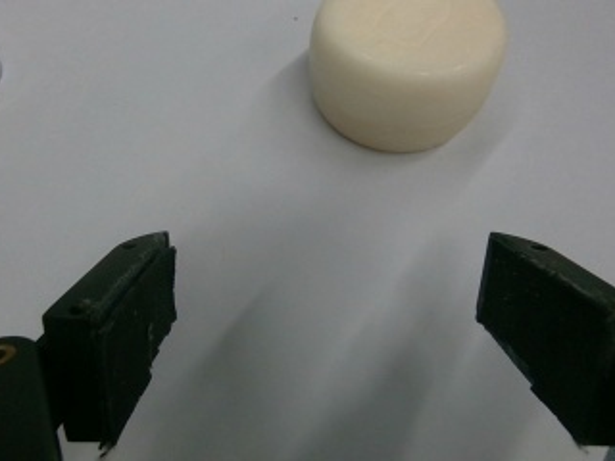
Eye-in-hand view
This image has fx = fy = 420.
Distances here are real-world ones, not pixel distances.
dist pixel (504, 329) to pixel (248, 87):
13.8 cm
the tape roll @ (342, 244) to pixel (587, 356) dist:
Tape roll not visible
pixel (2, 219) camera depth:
14.4 cm
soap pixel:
(406, 72)
